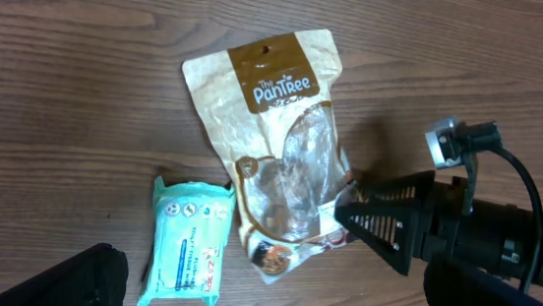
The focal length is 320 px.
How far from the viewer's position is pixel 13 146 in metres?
0.266

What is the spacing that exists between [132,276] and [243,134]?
0.580ft

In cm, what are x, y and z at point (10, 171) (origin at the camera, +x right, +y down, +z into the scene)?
(-22.1, 1.6, 26.8)

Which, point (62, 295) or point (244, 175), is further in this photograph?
point (244, 175)

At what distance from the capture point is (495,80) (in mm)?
396

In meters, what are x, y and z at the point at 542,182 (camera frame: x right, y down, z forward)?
(0.386, 0.042, 0.448)

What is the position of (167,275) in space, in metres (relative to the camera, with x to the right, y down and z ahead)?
(-0.094, 0.111, 0.290)

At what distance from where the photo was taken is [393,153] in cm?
37.1

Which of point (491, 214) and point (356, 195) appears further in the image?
point (356, 195)

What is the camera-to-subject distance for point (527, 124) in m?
0.423

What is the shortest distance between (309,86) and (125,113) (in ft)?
0.548

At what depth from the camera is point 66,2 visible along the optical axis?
0.260 metres

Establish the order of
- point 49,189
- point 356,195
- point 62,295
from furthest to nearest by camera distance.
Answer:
point 356,195
point 49,189
point 62,295

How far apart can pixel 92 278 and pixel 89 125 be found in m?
0.233

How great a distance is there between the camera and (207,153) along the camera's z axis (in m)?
0.311

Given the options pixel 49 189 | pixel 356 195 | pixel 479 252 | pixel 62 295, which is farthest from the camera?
pixel 356 195

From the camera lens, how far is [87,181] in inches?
11.25

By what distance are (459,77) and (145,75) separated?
354 millimetres

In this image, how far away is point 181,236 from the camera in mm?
291

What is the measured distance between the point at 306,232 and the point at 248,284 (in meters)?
0.091

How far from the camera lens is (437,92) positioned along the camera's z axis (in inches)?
14.76

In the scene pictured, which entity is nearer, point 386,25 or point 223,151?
point 223,151

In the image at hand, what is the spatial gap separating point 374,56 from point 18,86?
33.4 cm
